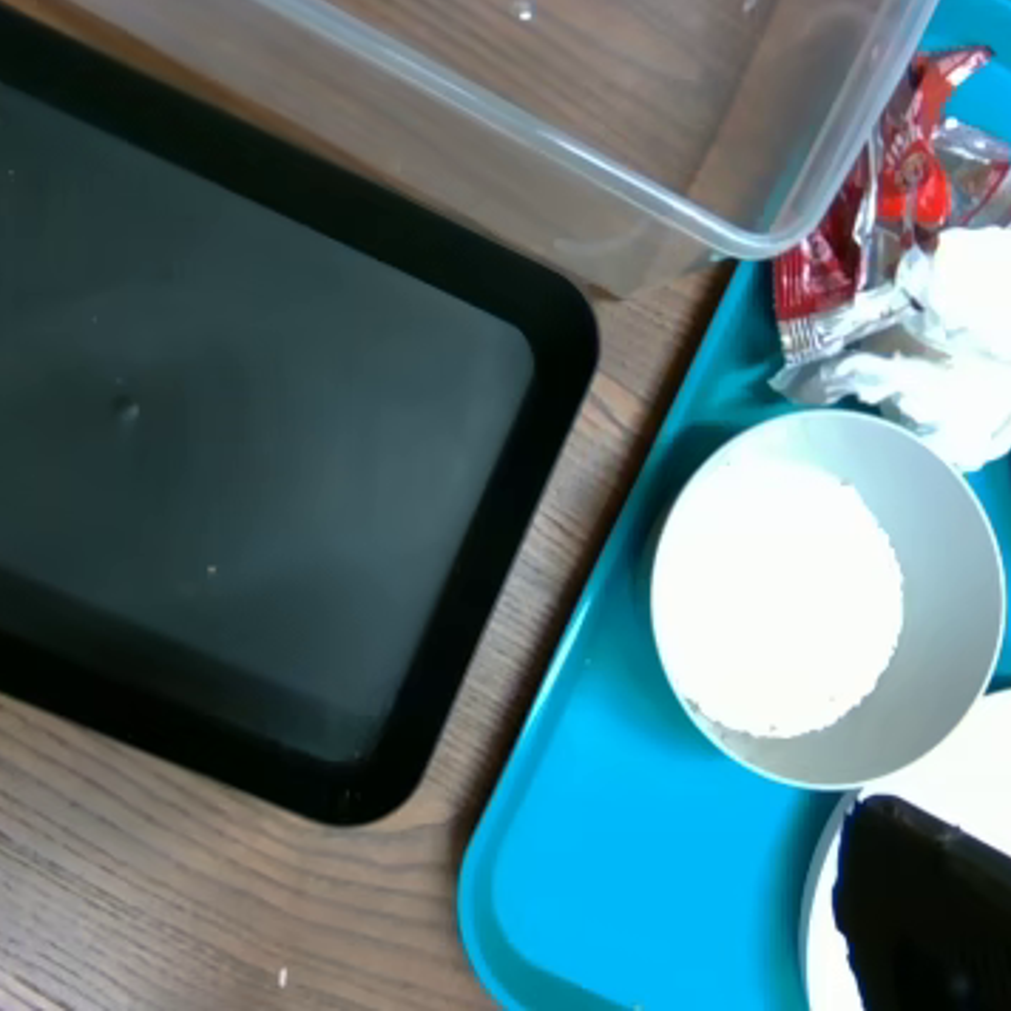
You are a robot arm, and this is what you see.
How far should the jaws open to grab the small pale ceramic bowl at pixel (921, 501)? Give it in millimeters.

About 116 millimeters, judging by the image.

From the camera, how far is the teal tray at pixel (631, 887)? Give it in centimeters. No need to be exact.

Estimated at 33 centimeters.

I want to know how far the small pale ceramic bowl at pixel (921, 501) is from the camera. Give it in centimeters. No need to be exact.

31 centimeters.

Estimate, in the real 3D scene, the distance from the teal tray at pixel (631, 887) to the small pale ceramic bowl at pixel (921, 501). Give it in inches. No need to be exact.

Somewhere around 7 inches.

